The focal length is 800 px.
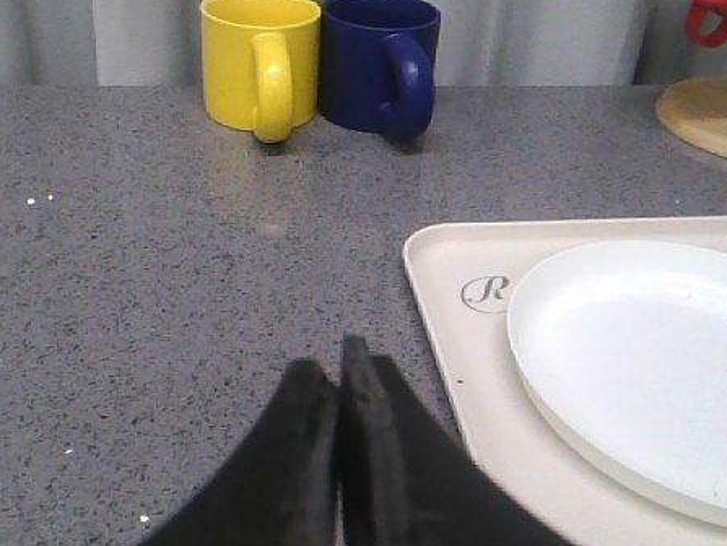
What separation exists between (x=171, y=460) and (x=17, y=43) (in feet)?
1.443

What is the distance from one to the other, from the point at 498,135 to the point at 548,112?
0.216 ft

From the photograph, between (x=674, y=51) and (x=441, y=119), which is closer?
(x=441, y=119)

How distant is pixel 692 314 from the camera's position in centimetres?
42.8

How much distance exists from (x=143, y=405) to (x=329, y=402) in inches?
10.42

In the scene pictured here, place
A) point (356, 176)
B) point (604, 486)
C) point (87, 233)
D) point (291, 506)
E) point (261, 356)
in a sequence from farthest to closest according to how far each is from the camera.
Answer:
point (356, 176)
point (87, 233)
point (261, 356)
point (604, 486)
point (291, 506)

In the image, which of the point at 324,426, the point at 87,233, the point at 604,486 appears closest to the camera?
the point at 324,426

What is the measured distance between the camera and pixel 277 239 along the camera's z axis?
468 mm

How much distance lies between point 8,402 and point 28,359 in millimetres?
27

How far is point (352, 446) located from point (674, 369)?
1.048 feet

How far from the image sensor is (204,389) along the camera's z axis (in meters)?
0.364

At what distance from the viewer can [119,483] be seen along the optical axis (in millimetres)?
318

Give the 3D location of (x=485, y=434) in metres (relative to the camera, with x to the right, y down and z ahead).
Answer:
(0.053, 0.070, 0.353)

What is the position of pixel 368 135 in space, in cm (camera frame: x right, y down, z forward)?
(0.4, -10.2, 58.9)

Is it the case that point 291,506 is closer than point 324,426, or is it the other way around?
point 291,506

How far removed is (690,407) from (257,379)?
19.7 centimetres

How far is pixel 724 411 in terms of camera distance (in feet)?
1.218

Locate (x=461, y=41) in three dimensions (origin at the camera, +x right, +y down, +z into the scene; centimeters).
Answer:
(8.2, -19.4, 66.2)

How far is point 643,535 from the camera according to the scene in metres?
0.316

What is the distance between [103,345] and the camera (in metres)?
0.382

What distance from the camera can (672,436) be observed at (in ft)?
1.172

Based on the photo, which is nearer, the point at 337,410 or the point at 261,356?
the point at 337,410

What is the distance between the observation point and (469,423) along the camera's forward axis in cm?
35.7
